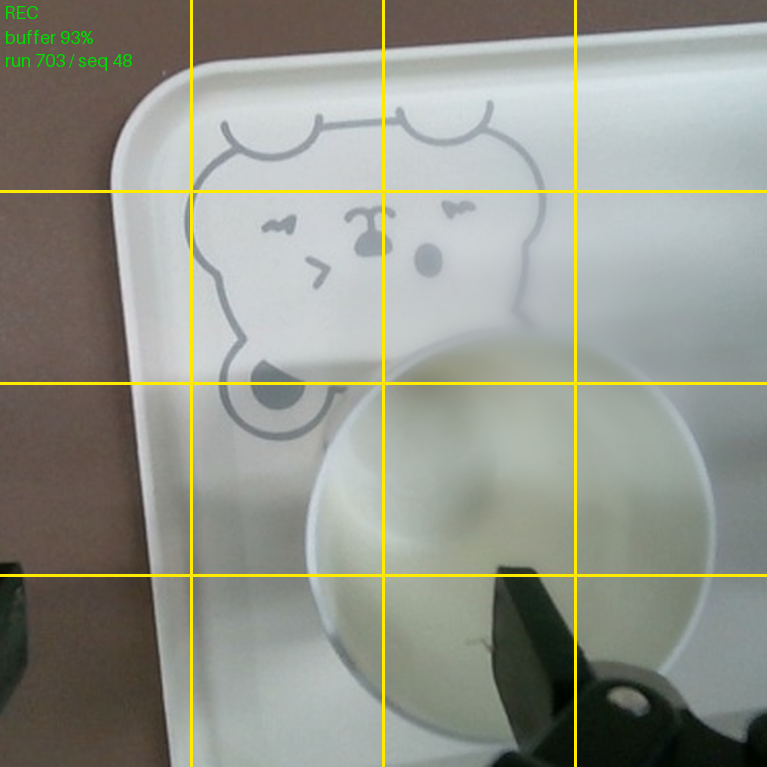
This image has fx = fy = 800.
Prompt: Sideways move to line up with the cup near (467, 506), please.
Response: 5.5 centimetres to the right

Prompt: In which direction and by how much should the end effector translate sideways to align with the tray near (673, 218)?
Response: 11.7 centimetres to the right

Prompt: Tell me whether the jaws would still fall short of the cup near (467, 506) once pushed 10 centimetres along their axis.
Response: no

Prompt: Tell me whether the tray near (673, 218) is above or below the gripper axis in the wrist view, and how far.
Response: 8.2 centimetres up

